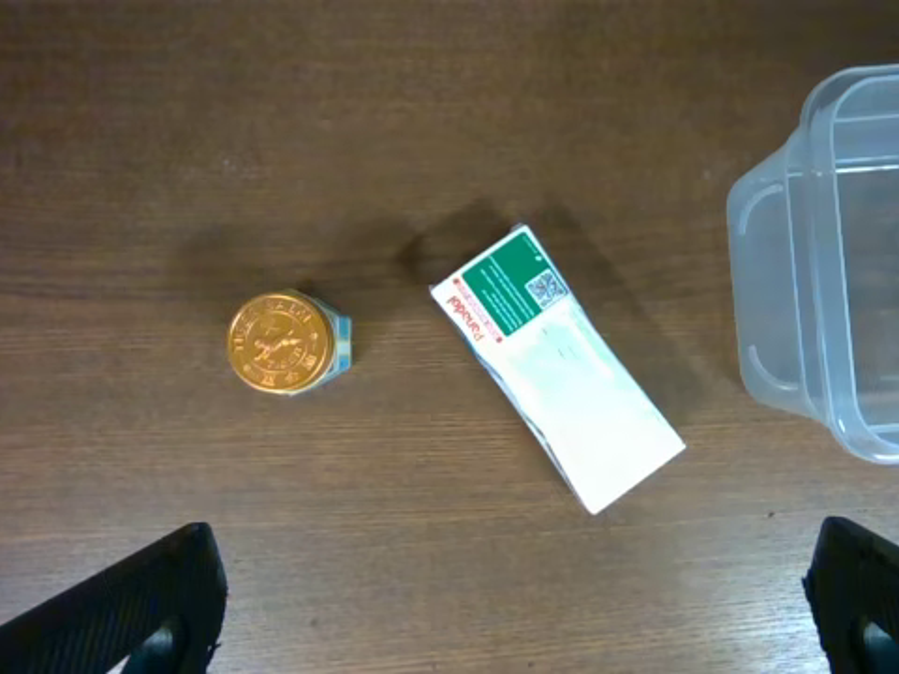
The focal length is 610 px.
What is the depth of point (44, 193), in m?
0.278
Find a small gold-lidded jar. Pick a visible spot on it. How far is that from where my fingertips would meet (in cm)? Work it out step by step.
Where the fingertips would meet: pixel (517, 553), depth ≈ 9.5 cm
Small gold-lidded jar: pixel (281, 343), depth ≈ 23.3 cm
Forward = object depth − fingertip depth = 23.3 − 9.5 = 13.8 cm
Right of the fingertips ≈ -9.2 cm
Down from the fingertips ≈ -3.2 cm
Straight-line distance = √(forward² + right² + down²) = √(13.8² + (-9.2)² + (-3.2)²) = 16.9 cm
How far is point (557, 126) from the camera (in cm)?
29.6
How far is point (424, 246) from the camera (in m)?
0.290
